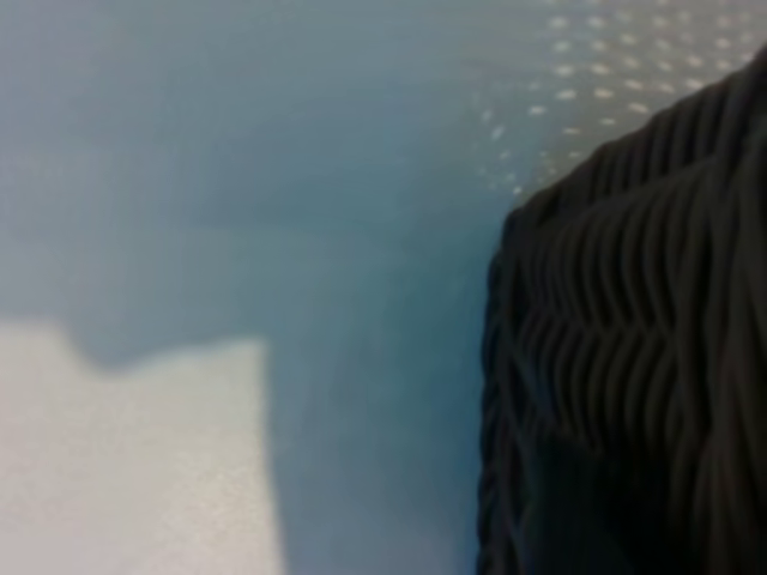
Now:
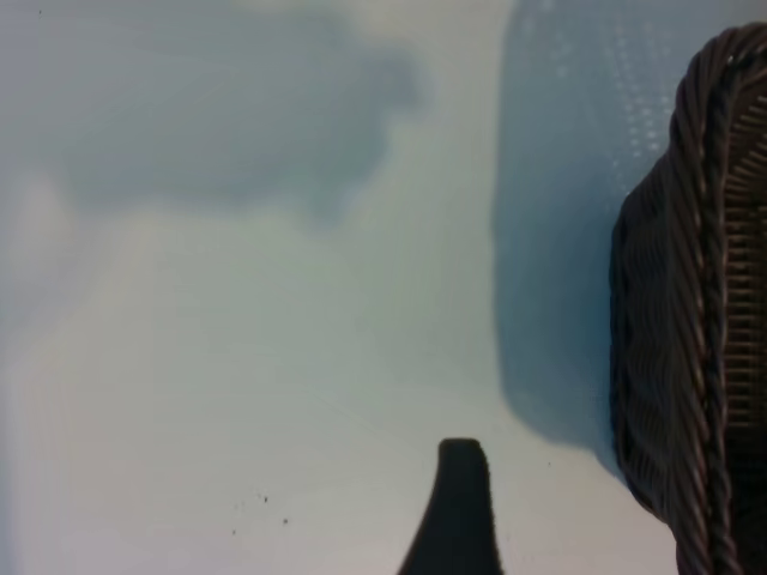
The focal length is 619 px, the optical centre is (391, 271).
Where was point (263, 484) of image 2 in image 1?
out of view
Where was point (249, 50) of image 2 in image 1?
out of view
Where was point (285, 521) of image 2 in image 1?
out of view
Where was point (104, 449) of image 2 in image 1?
out of view
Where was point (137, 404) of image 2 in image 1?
out of view
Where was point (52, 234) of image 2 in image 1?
out of view
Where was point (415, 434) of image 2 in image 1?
out of view
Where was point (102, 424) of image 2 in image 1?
out of view
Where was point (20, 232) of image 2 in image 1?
out of view
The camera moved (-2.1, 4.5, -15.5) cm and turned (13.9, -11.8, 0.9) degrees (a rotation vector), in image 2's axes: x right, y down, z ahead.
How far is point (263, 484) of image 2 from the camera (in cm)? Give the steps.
Match in image 1: out of view, so can't triangulate
Depth ≈ 27.7 cm
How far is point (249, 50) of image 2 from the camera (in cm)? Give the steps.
Match in image 1: out of view, so can't triangulate
Depth ≈ 29.3 cm
